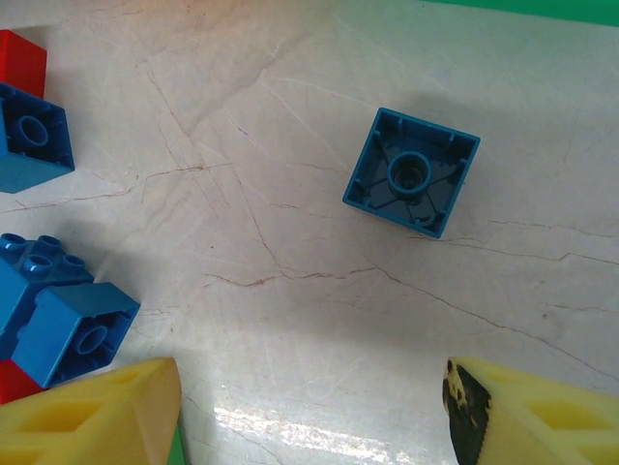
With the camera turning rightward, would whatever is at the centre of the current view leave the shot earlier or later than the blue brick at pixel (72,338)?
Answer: later
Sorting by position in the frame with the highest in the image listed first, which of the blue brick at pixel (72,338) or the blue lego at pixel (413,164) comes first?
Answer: the blue lego
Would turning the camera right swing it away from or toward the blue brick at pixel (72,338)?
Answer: away from
